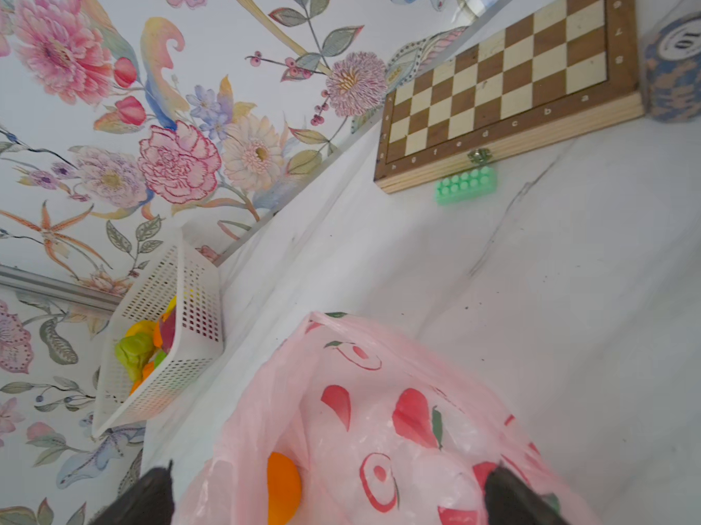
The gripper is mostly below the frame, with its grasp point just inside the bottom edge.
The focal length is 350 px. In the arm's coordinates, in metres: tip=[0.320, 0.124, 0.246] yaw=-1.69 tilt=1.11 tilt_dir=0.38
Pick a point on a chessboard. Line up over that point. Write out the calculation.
Chessboard: at (543, 83)
Going straight down, the gripper lands at: (559, 481)
Gap right in the picture ~ 0.070 m, after correcting for the viewing angle (in raw pixels, the point is left of the landing spot)
Gap up in the picture ~ 0.291 m
Picture right, in the arm's axes = (cos(yaw), sin(yaw)) = (cos(-1.69), sin(-1.69)) = (-0.119, -0.993)
Picture up, in the arm's axes = (-sin(yaw), cos(yaw)) = (0.993, -0.119)
Move = gap right * picture right + gap up * picture up = 0.070 * (-0.119, -0.993) + 0.291 * (0.993, -0.119) = (0.281, -0.104) m
Goal = tip + move = (0.320, 0.124) + (0.281, -0.104) = (0.601, 0.020) m
Length of the move = sqrt(0.281**2 + (-0.104)**2) = 0.300 m
Lined up to begin with (within 0.02 m)? 0.300 >= 0.02, so no
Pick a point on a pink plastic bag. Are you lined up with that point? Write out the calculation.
Pink plastic bag: at (394, 434)
Going straight down, the gripper lands at: (559, 481)
Gap right in the picture ~ -0.130 m
Gap up in the picture ~ 0.036 m
Picture right, in the arm's axes = (cos(yaw), sin(yaw)) = (cos(-1.69), sin(-1.69)) = (-0.119, -0.993)
Picture up, in the arm's axes = (-sin(yaw), cos(yaw)) = (0.993, -0.119)
Move = gap right * picture right + gap up * picture up = -0.130 * (-0.119, -0.993) + 0.036 * (0.993, -0.119) = (0.051, 0.125) m
Goal = tip + move = (0.320, 0.124) + (0.051, 0.125) = (0.371, 0.249) m
Length of the move = sqrt(0.051**2 + 0.125**2) = 0.135 m
Lined up (within 0.02 m)? 0.135 >= 0.02, so no
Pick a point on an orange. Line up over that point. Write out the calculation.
Orange: at (283, 473)
Going straight down, the gripper lands at: (559, 481)
Gap right in the picture ~ -0.266 m
Gap up in the picture ~ 0.002 m
Picture right, in the arm's axes = (cos(yaw), sin(yaw)) = (cos(-1.69), sin(-1.69)) = (-0.119, -0.993)
Picture up, in the arm's axes = (-sin(yaw), cos(yaw)) = (0.993, -0.119)
Move = gap right * picture right + gap up * picture up = -0.266 * (-0.119, -0.993) + 0.002 * (0.993, -0.119) = (0.034, 0.264) m
Goal = tip + move = (0.320, 0.124) + (0.034, 0.264) = (0.354, 0.388) m
Length of the move = sqrt(0.034**2 + 0.264**2) = 0.266 m
Lined up to begin with (within 0.02 m)? 0.266 >= 0.02, so no
